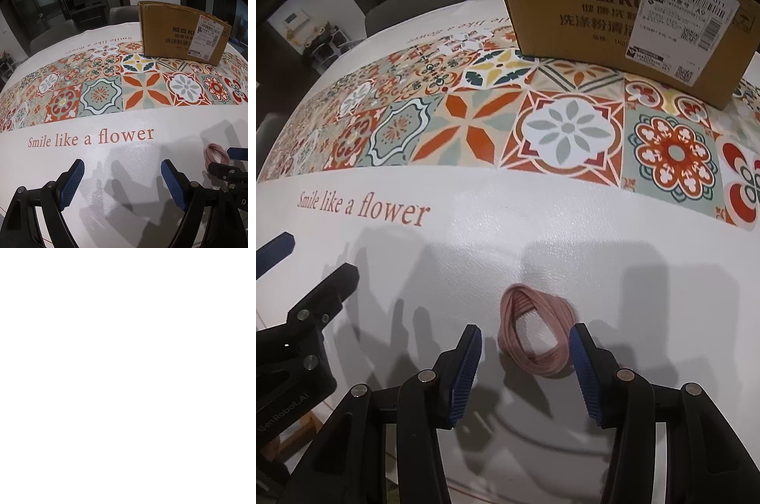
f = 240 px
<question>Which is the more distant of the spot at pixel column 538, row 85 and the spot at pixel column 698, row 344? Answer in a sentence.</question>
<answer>Seen from the camera, of the spot at pixel column 538, row 85 and the spot at pixel column 698, row 344 the further one is the spot at pixel column 538, row 85.</answer>
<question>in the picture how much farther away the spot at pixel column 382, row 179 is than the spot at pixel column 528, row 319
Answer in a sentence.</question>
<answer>How much farther the spot at pixel column 382, row 179 is than the spot at pixel column 528, row 319 from the camera: 2.3 inches.</answer>
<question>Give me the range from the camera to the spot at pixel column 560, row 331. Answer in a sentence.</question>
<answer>Seen from the camera, the spot at pixel column 560, row 331 lies at a depth of 5.1 inches.</answer>
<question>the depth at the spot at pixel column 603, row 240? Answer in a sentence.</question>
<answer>In camera coordinates, the spot at pixel column 603, row 240 has a depth of 5.5 inches.</answer>
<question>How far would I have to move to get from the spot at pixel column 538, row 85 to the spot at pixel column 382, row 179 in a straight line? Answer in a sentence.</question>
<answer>In the real scene, the spot at pixel column 538, row 85 and the spot at pixel column 382, row 179 are separated by 6.7 inches, point to point.</answer>
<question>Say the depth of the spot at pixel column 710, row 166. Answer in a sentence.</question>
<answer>From where the picture was taken, the spot at pixel column 710, row 166 is about 5.2 inches away.</answer>
